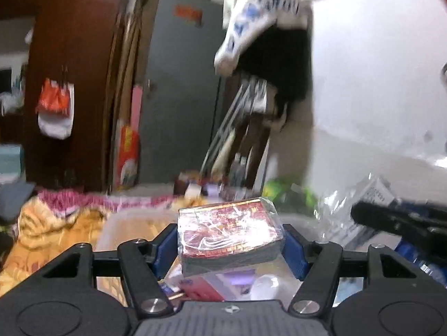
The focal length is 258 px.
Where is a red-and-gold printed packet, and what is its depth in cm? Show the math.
Location: (230, 231)
Endpoints: (177, 243), (282, 226)
Span in the image = sqrt((282 - 177)^2 + (243 - 226)^2) = 106 px
Real span ≈ 5.5 cm
Depth = focal length * real span / span in the image = 258 * 5.5 / 106 = 13.4 cm
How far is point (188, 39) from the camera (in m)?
2.246
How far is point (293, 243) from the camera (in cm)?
11.8
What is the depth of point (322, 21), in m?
1.057
